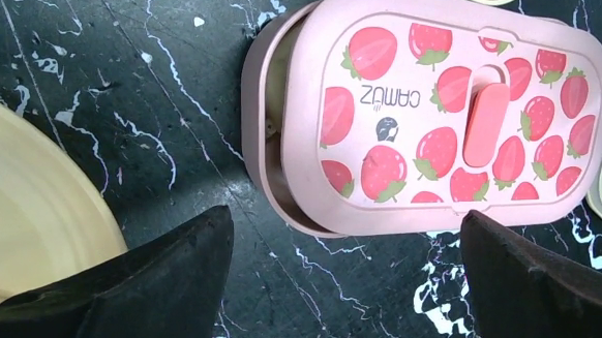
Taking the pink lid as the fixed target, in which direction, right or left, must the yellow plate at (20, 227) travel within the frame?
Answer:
Right
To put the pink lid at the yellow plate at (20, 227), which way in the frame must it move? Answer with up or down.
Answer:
Down
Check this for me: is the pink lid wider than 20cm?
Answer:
No
